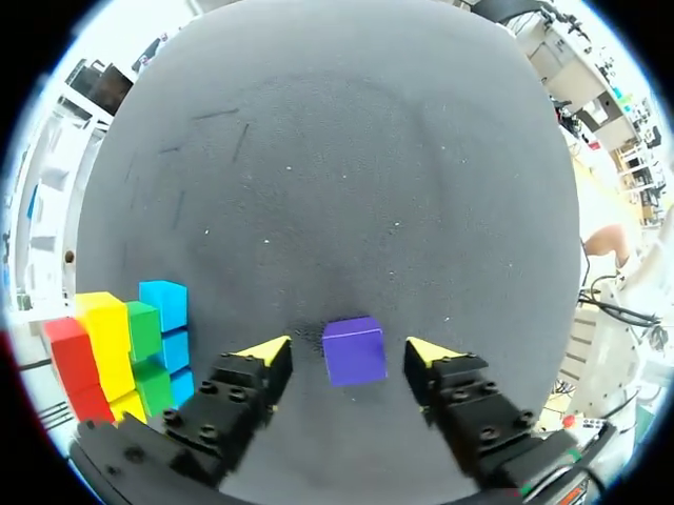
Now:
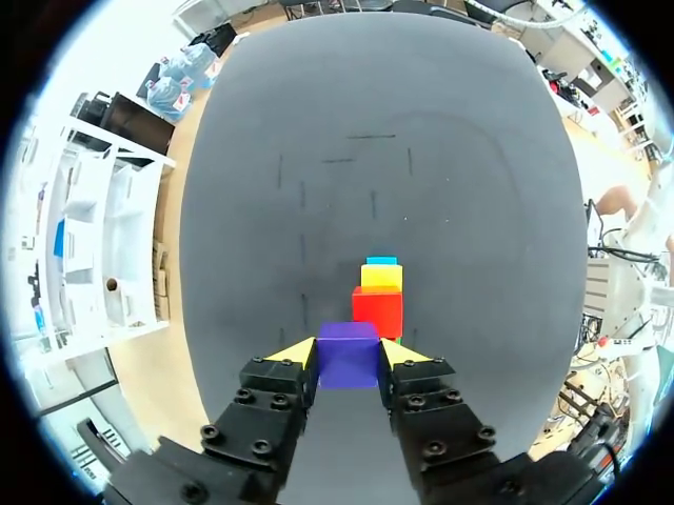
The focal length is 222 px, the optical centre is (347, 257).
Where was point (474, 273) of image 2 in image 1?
[309, 343]
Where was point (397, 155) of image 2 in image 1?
[228, 135]
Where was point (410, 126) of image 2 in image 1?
[265, 94]
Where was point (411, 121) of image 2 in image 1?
[271, 87]
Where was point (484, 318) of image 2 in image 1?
[331, 416]
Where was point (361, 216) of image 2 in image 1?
[166, 223]
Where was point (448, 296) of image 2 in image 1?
hidden
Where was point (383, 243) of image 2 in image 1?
[179, 265]
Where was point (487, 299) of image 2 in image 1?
[335, 390]
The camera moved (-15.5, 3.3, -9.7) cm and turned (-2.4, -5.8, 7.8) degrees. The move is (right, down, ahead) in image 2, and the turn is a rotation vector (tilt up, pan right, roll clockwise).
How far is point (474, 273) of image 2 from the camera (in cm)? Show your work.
Match in image 1: (309, 343)
Lens distortion: too large to triangulate
Depth by eye ≈ 23.4 cm
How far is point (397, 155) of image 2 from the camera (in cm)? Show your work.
Match in image 1: (228, 135)
Lens distortion: too large to triangulate
Depth by eye ≈ 24.4 cm
